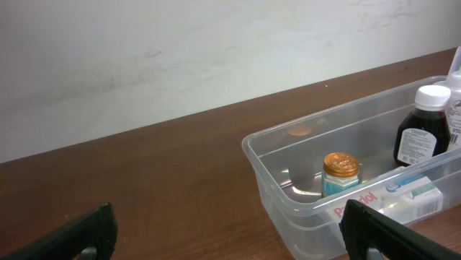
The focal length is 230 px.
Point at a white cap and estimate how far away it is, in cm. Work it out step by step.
Position in the image: (433, 94)
Edges: (432, 85), (432, 110)
Span in the image = 110 - 85 = 25 px
Real span ≈ 3.0 cm
Depth = focal length × real span / span in the image = 230 × 3.0 / 25 = 27.6 cm
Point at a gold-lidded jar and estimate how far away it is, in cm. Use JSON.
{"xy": [341, 166], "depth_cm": 27.9}
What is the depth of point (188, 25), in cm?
53.4
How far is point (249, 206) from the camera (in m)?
0.320
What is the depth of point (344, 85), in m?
0.618
